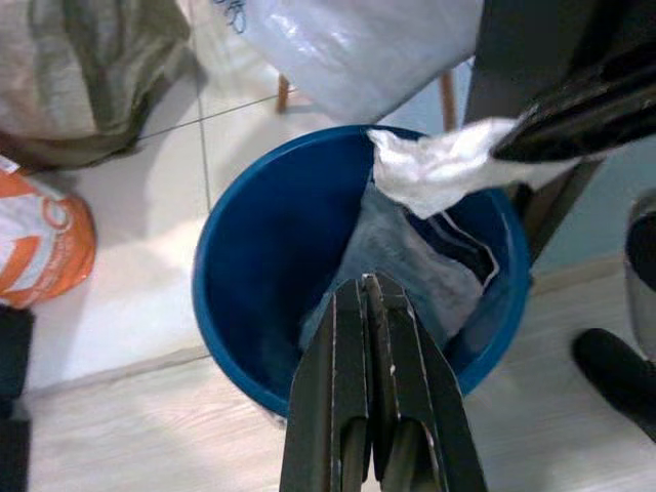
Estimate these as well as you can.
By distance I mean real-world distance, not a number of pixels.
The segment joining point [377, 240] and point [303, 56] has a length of 26 centimetres.
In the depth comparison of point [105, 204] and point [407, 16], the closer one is point [407, 16].
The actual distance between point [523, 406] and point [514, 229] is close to 32 centimetres.
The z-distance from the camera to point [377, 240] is 52 centimetres.
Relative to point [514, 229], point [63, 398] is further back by 32 centimetres.
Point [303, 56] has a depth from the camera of 54 centimetres.
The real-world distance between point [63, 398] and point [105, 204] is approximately 37 centimetres.
